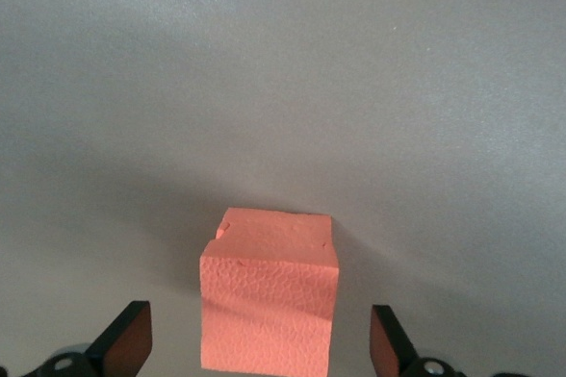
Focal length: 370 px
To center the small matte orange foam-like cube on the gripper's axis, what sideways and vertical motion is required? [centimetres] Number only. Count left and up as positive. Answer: -0.4, 2.7
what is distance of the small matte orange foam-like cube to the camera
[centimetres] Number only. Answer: 15.6
